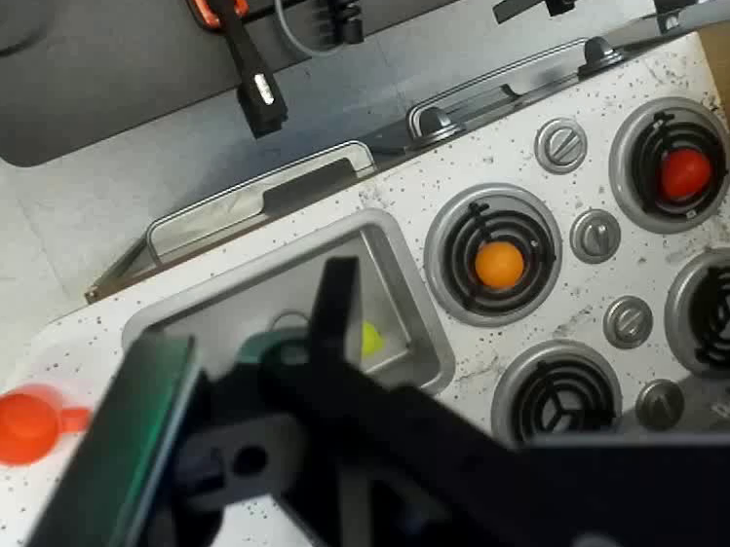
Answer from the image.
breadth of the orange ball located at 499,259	43 mm
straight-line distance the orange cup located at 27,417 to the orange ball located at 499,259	389 mm
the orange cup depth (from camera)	545 mm
